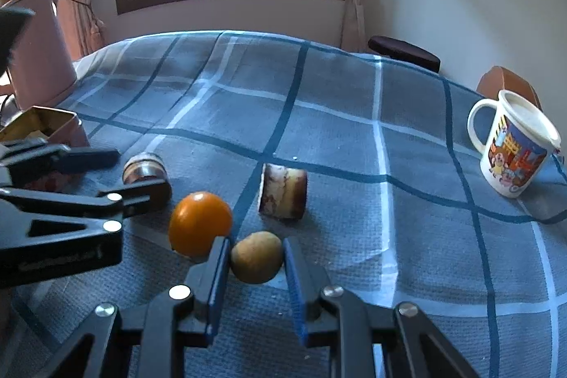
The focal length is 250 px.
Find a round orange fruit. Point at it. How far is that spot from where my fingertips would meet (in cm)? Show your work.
Where the fingertips would meet: at (256, 249), depth ≈ 12.9 cm
Round orange fruit: at (200, 224), depth ≈ 13.4 cm
Ahead = object depth - fingertip depth = 13.4 - 12.9 = 0.5 cm
Right of the fingertips ≈ -3.0 cm
Down from the fingertips ≈ -1.2 cm
Distance = sqrt(ahead^2 + right^2 + down^2) = sqrt(0.5^2 + (-3.0)^2 + (-1.2)^2) = 3.3 cm
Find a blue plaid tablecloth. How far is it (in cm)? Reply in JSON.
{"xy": [344, 128], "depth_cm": 25.0}
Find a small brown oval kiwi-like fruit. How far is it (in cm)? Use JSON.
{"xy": [257, 258], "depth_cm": 10.9}
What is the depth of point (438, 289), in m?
0.121
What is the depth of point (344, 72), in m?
0.285
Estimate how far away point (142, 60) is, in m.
0.348
